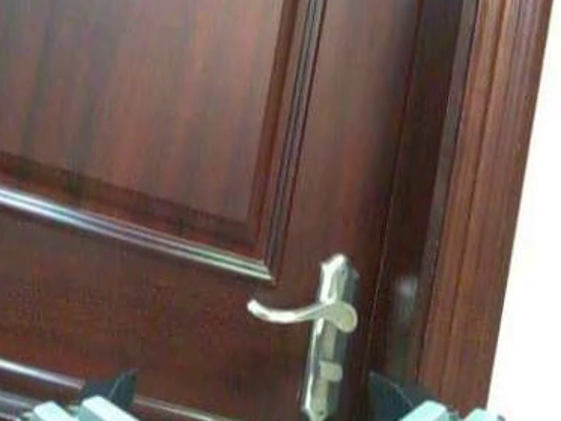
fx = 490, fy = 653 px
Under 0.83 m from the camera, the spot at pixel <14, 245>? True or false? True.
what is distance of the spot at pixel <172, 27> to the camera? Approximately 0.546 m.
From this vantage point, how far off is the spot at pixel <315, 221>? Approximately 0.573 m.
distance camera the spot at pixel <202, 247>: Approximately 0.545 m.
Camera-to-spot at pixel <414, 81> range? Approximately 0.582 m.
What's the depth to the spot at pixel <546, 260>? Approximately 0.517 m.
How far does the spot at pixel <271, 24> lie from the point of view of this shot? Approximately 0.569 m.
